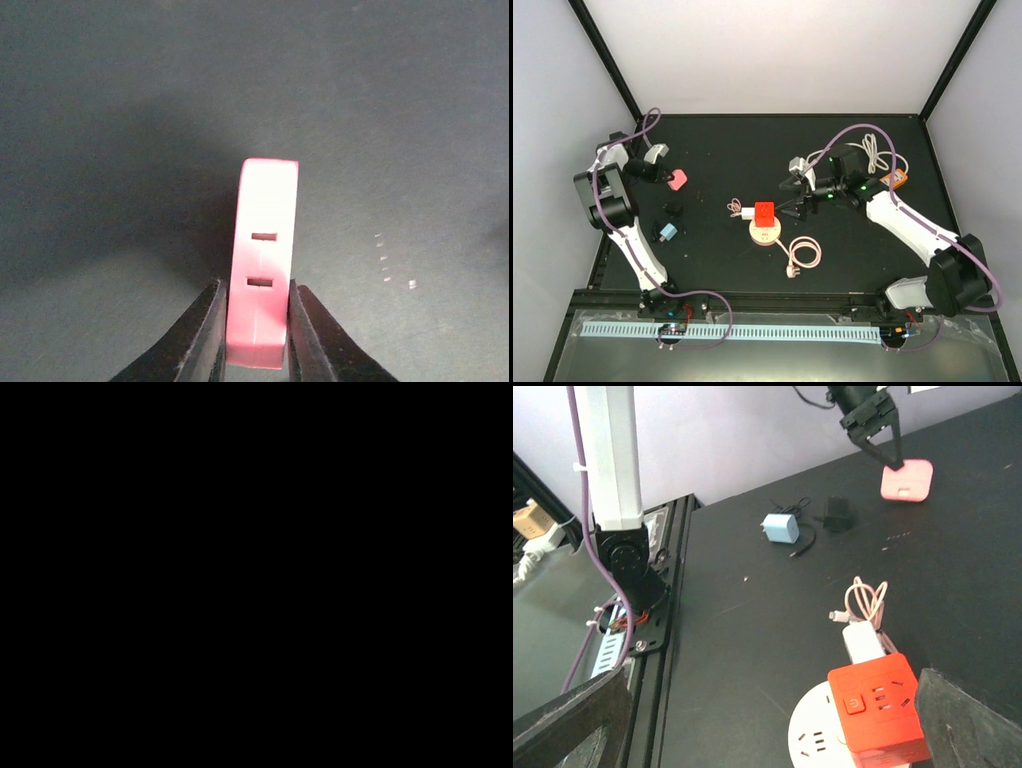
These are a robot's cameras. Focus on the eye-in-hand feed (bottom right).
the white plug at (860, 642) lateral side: right
